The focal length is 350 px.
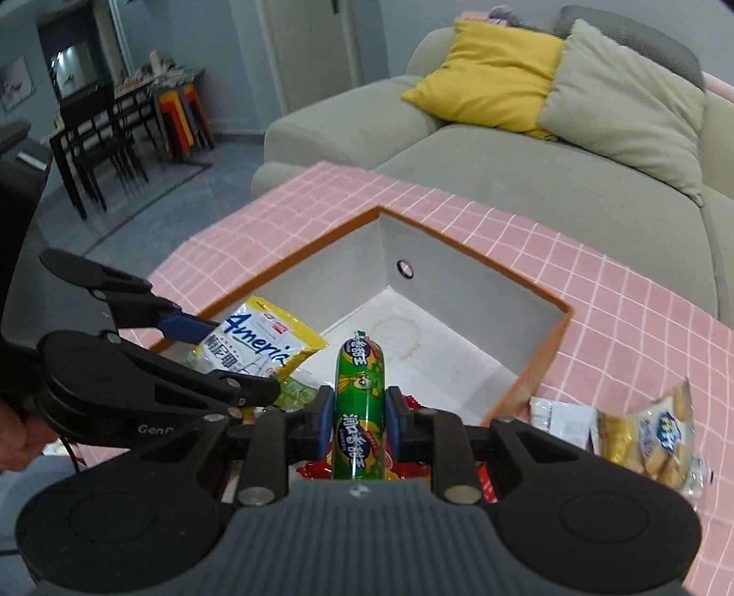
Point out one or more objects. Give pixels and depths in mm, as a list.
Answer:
- green sausage wrapper (359, 408): 128 mm

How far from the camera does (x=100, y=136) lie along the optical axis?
6.896ft

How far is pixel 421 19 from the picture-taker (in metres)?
1.07

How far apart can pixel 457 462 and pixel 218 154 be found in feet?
8.24

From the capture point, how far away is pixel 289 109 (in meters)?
2.13

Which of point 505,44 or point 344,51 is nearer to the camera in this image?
point 505,44

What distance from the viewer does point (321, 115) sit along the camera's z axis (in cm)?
76.7

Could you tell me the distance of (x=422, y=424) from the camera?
9.6cm

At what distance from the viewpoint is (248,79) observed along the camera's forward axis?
1.78 meters

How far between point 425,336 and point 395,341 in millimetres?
32

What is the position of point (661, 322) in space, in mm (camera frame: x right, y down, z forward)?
(365, 26, 322)

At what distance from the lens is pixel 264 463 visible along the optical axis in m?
0.07

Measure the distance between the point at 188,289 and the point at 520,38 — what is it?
1.02 meters

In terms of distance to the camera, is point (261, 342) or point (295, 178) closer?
point (261, 342)

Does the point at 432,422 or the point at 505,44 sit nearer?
the point at 432,422

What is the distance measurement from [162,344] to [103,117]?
9.524 ft

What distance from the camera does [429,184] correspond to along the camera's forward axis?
0.61 metres

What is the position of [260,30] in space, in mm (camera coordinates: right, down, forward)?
(-641, -1659, 1633)
